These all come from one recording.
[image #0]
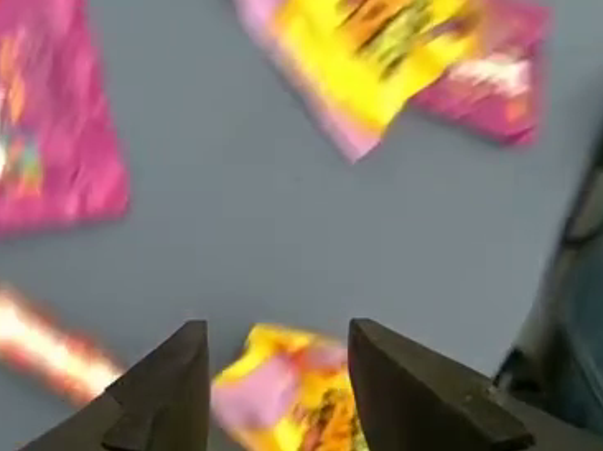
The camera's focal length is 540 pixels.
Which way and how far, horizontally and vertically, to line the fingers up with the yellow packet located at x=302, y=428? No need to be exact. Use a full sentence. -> To point right at the yellow packet located at x=302, y=428, I need to shift 0 inches to the right and 2 inches down.
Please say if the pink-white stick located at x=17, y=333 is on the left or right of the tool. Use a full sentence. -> For alignment with the pink-white stick located at x=17, y=333, the direction of travel is left.
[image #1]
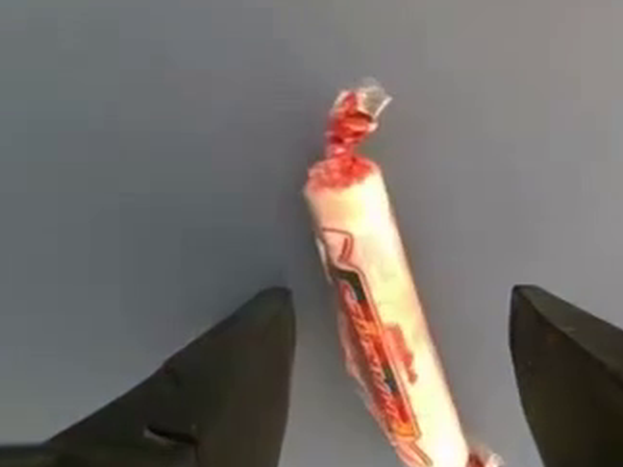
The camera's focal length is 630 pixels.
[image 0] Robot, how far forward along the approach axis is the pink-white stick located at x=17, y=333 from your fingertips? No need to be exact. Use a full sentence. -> Measured along the approach axis, the fingertips are short of the pink-white stick located at x=17, y=333 by 1 inch.
